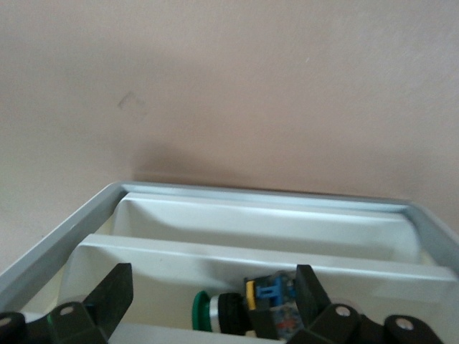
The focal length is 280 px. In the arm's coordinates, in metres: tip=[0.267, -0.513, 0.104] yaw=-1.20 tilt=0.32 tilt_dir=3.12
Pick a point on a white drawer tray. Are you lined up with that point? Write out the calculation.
White drawer tray: at (237, 226)
Spot straight below the gripper: (219, 258)
Error right in the image ≈ 0.004 m
Error up in the image ≈ -0.019 m (measured in the arm's xy plane; from this camera angle, the point appears above the landing spot)
Image right, in the arm's axes = (cos(yaw), sin(yaw)) = (cos(-1.20), sin(-1.20)) = (0.362, -0.932)
Image up, in the arm's axes = (-sin(yaw), cos(yaw)) = (0.932, 0.362)
Move = error right · image right + error up · image up = 0.004 · (0.362, -0.932) + (-0.019) · (0.932, 0.362) = (-0.016, -0.011) m
Goal = tip + move = (0.267, -0.513) + (-0.016, -0.011) = (0.251, -0.524) m
Distance to move = √((-0.016)² + (-0.011)²) = 0.019 m
Lined up (within 0.02 m)? 0.019 < 0.02, so yes
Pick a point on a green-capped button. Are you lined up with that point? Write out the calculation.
Green-capped button: at (206, 312)
Spot straight below the gripper: (219, 258)
Error right in the image ≈ -0.008 m
Error up in the image ≈ -0.034 m
Image right, in the arm's axes = (cos(yaw), sin(yaw)) = (cos(-1.20), sin(-1.20)) = (0.362, -0.932)
Image up, in the arm's axes = (-sin(yaw), cos(yaw)) = (0.932, 0.362)
Move = error right · image right + error up · image up = -0.008 · (0.362, -0.932) + (-0.034) · (0.932, 0.362) = (-0.035, -0.005) m
Goal = tip + move = (0.267, -0.513) + (-0.035, -0.005) = (0.232, -0.518) m
Distance to move = √((-0.035)² + (-0.005)²) = 0.035 m
Lined up (within 0.02 m)? 0.035 ≥ 0.02, so no
